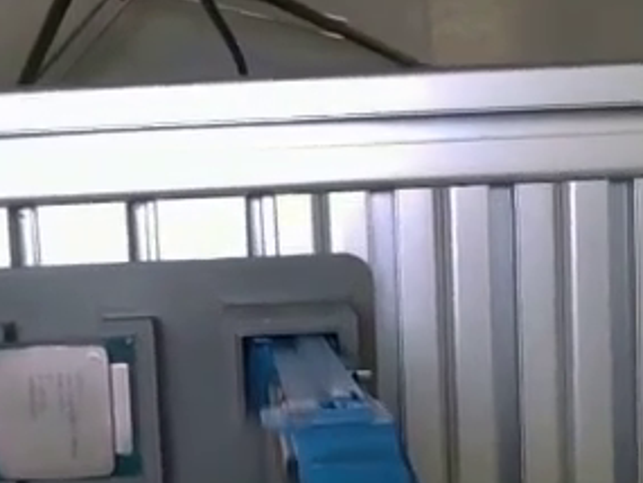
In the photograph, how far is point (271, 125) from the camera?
29.9cm

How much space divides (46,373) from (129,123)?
0.09m

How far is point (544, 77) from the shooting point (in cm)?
30.4

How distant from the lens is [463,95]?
302 mm

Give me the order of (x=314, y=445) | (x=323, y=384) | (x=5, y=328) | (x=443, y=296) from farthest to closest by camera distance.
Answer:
(x=443, y=296) > (x=5, y=328) > (x=323, y=384) > (x=314, y=445)

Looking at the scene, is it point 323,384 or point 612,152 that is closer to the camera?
point 323,384

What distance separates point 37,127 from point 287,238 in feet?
0.30

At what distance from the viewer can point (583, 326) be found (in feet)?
1.01

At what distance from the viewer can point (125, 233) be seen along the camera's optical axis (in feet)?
0.97

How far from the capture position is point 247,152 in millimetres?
298

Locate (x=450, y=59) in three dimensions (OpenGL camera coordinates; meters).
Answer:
(0.154, 0.219, -1.100)

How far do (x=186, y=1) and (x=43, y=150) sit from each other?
31.91 inches

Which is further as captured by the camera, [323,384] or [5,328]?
[5,328]

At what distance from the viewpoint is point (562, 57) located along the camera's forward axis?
43.81 inches

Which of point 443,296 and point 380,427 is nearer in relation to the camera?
point 380,427

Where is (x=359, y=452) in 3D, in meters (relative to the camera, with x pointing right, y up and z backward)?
(0.007, -0.037, -0.155)

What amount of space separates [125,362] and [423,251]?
0.10 m

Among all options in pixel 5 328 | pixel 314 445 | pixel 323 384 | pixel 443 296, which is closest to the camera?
pixel 314 445

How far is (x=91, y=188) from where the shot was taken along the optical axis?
0.967 ft

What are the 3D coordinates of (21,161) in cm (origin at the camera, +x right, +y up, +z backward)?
(-10.0, 2.7, -29.3)

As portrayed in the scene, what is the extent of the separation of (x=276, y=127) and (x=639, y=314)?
13.8cm

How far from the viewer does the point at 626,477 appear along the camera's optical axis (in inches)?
12.12
